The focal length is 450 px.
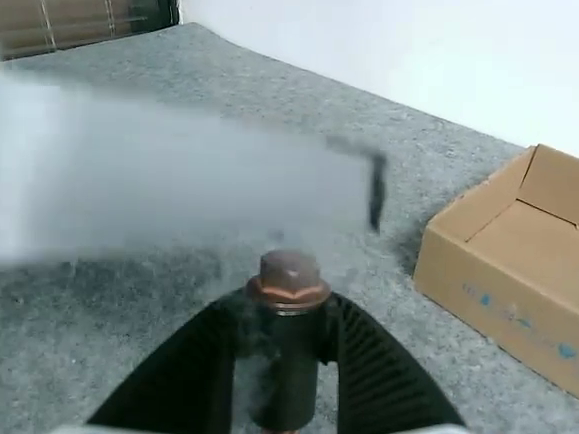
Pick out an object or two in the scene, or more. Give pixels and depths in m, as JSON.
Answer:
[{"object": "sleeve", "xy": [280, 379], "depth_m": 0.114}]

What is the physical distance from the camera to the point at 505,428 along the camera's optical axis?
213 mm

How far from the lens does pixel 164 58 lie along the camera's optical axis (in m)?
0.618

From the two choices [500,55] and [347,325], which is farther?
[500,55]

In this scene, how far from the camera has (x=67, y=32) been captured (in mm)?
682

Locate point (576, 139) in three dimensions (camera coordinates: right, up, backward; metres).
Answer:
(0.269, 0.073, -0.411)

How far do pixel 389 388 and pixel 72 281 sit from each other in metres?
0.249

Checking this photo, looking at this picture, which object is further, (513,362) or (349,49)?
(349,49)

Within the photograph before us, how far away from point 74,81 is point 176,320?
402 mm

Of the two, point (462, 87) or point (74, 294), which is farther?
point (462, 87)

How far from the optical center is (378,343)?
104 millimetres

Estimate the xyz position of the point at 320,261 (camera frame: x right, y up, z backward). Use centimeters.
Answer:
(2.1, -3.0, -30.3)

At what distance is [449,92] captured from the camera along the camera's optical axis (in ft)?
1.563

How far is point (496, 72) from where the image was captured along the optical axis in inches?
17.15

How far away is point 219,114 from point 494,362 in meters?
0.359

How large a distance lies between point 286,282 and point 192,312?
0.558 feet

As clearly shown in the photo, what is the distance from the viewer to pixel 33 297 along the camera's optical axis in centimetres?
27.5

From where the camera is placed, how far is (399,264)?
304mm
